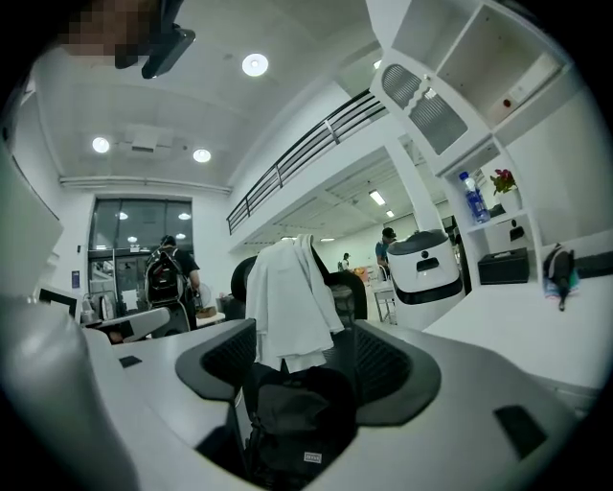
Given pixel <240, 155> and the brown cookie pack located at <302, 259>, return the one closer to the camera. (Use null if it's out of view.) null
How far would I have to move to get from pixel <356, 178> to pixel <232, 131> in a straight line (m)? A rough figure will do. 3.7 m
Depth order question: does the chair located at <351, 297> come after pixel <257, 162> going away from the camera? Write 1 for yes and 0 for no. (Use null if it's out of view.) 0
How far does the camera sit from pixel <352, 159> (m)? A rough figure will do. 2.0 m
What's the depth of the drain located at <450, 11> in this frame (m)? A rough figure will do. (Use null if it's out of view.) null
